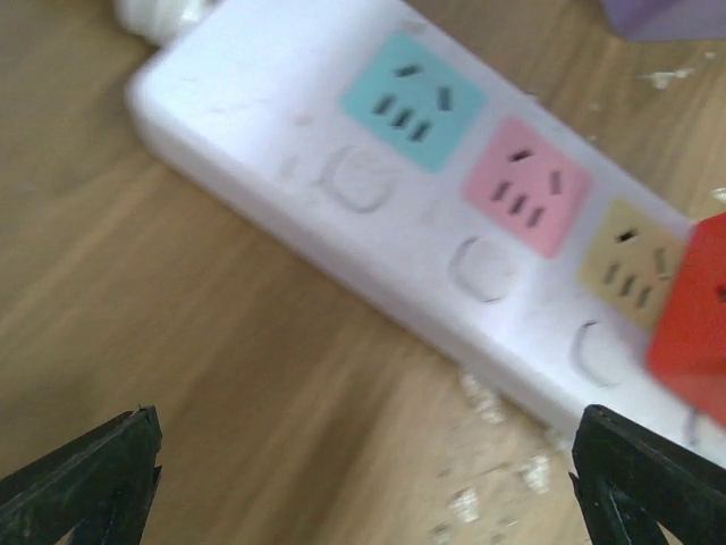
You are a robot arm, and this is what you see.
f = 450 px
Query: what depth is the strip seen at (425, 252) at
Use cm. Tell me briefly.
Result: It's roughly 11.9 cm from the lens.
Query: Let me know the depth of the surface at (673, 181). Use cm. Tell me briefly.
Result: 18.6 cm or so.
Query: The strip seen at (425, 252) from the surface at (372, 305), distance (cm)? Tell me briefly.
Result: Best guess: 3.2 cm.
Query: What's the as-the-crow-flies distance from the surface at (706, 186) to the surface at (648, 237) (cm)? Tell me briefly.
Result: That's roughly 8.2 cm.
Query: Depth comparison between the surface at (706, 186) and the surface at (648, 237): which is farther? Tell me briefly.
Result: I think the surface at (706, 186).
